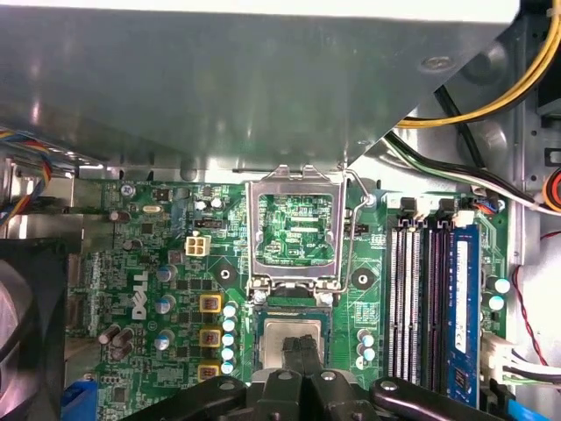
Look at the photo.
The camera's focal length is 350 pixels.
[request] Find the distance between point 388,310 and the cpu located at 273,336. (in centimeters) Format: JSON
[reply] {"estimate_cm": 6.4}
[request] Point 39,400 and the cpu located at 273,336: which of them is farther from the lens? Format: JSON
[reply] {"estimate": "cpu located at 273,336"}
[request] Point 90,50 is how far from the camera in centimeters? Format: JSON
[reply] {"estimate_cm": 6.6}
[request] Point 21,199 is how far from point 308,373 in centimeters? Format: JSON
[reply] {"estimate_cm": 13.5}
[request] Guess how far point 534,232 is from the lens. (in centimeters) Format: JSON
[reply] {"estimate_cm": 19.7}
[request] Point 308,373 nearer to the lens than point 110,145? Format: JSON
[reply] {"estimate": true}
